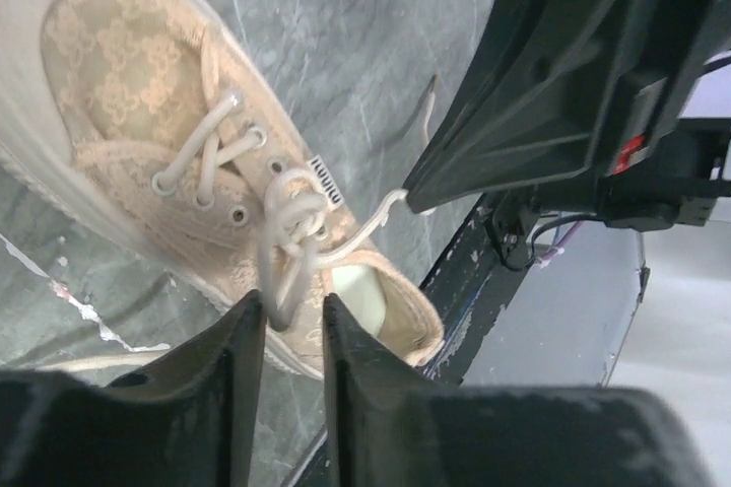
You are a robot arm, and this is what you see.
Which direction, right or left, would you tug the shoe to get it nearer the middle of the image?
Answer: right
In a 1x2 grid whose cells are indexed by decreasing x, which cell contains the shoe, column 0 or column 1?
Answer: column 1
